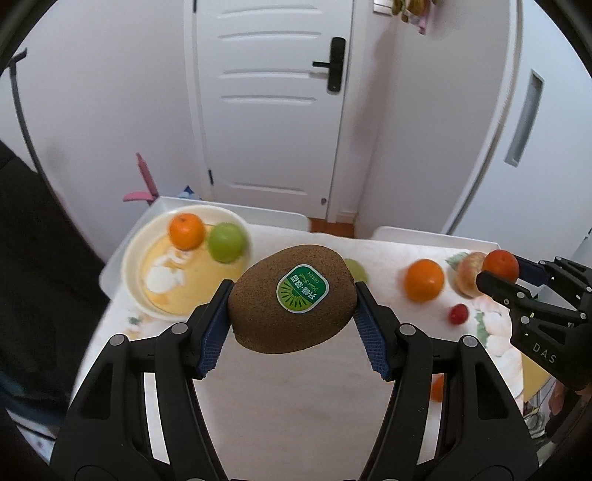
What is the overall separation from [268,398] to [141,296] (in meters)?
0.200

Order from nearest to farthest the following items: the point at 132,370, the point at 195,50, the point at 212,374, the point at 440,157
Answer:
the point at 132,370, the point at 212,374, the point at 440,157, the point at 195,50

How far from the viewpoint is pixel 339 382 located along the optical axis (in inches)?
7.91

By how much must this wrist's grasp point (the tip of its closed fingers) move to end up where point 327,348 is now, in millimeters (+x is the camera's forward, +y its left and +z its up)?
(102, -38, -104)

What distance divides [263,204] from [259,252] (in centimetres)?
116.8

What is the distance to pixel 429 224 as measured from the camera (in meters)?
0.472

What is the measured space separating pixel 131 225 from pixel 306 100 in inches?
38.32

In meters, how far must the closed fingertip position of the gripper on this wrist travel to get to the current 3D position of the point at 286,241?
0.217

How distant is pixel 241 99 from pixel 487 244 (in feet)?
3.789

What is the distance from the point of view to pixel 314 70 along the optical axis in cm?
86.2

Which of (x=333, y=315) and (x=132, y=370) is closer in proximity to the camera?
(x=132, y=370)

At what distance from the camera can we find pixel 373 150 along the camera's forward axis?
43.28 inches

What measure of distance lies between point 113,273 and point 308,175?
1.137 meters

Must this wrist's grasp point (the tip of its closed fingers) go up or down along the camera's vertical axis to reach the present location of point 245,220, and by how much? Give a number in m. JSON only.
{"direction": "up", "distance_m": 0.045}

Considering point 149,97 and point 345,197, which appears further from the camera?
point 345,197

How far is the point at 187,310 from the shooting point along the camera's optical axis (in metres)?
0.247

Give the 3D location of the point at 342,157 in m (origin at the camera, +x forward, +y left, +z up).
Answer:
(1.155, -0.252, 0.369)

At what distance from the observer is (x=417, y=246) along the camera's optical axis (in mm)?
341

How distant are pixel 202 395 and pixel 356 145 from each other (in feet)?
3.844

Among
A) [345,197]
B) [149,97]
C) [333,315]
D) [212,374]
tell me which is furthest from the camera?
[345,197]

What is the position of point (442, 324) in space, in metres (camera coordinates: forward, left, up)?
(0.246, -0.205, -0.136)

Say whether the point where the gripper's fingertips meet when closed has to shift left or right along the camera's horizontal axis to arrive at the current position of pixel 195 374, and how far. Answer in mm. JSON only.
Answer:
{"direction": "left", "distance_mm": 32}

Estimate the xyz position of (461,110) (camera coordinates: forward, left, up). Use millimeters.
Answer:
(322, -335, 233)

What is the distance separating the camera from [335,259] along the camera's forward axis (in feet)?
0.316

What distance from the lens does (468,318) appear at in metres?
0.246

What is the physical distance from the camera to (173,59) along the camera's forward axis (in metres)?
0.750
